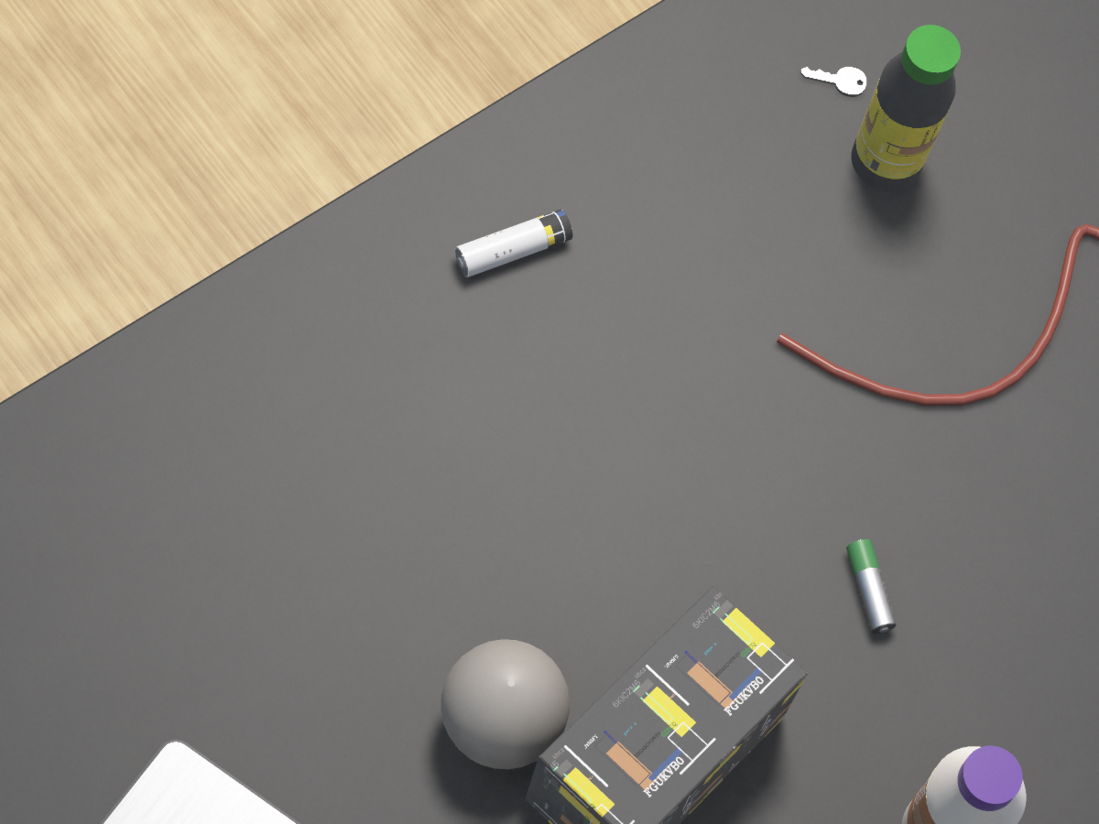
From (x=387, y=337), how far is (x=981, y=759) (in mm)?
411

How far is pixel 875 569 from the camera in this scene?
1635 mm

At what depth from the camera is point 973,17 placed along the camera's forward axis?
5.910ft

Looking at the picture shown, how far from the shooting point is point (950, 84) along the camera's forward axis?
166.2cm

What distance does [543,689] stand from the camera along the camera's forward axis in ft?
5.04

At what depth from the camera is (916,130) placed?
1682 mm

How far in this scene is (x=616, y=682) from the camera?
1529 millimetres

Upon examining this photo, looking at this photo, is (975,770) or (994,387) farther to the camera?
(994,387)

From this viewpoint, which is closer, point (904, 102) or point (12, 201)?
point (904, 102)

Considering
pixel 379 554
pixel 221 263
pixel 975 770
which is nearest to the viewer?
pixel 975 770

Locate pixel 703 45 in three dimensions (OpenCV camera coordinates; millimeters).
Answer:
(91, -215, 1774)

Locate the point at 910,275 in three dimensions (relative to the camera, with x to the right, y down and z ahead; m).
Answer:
(0.206, -0.078, 1.726)

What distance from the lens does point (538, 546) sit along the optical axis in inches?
64.38

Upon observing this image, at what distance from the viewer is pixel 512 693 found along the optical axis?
1.53 metres

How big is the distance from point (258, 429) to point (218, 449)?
0.03 metres

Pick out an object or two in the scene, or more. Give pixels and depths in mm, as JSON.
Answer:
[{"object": "bottle", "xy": [907, 110], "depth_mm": 1666}, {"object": "battery", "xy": [871, 586], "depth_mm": 1630}]

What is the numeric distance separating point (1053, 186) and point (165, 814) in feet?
2.08

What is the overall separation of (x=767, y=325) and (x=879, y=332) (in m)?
0.06
